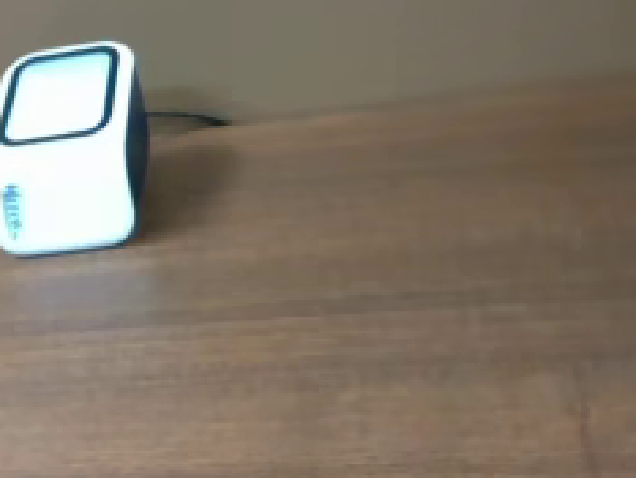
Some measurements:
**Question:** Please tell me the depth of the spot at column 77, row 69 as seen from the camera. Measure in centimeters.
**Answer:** 53.2 cm

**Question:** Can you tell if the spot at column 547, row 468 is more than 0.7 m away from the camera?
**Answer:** No

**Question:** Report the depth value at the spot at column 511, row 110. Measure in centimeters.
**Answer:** 58.3 cm

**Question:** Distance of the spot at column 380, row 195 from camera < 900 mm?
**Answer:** Yes

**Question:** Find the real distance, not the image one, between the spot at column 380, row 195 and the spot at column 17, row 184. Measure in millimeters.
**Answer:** 207 mm

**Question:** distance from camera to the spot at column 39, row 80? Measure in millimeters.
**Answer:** 530 mm

